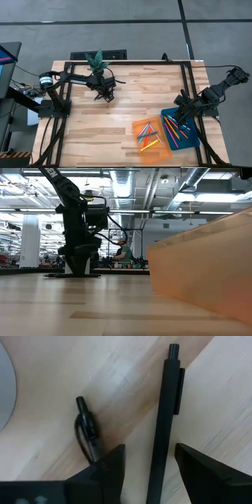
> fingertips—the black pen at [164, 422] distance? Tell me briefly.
Measured from the fingertips, the black pen at [164, 422] is 0.024 metres away.
